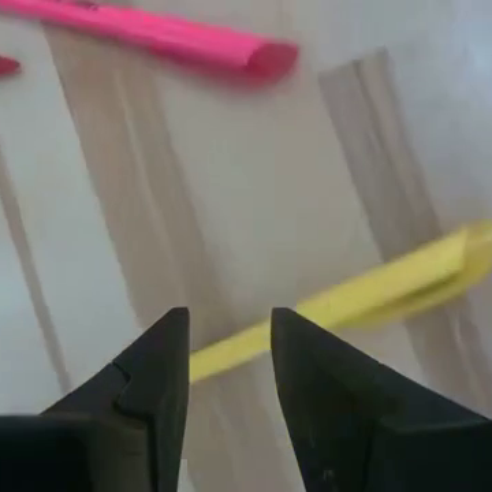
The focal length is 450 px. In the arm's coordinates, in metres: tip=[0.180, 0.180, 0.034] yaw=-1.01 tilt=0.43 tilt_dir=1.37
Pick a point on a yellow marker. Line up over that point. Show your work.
Yellow marker: at (350, 304)
Where the gripper would land: (262, 293)
Gap right in the image ≈ 0.028 m
Gap up in the image ≈ -0.001 m
Image right, in the arm's axes = (cos(yaw), sin(yaw)) = (cos(-1.01), sin(-1.01)) = (0.532, -0.847)
Image up, in the arm's axes = (-sin(yaw), cos(yaw)) = (0.847, 0.532)
Move = gap right · image right + gap up · image up = 0.028 · (0.532, -0.847) + (-0.001) · (0.847, 0.532) = (0.014, -0.024) m
New position = tip + move = (0.180, 0.180) + (0.014, -0.024) = (0.194, 0.156) m
Distance to move = √(0.014² + (-0.024)²) = 0.028 m
Lined up to begin with (within 0.02 m)? 0.028 ≥ 0.02, so no
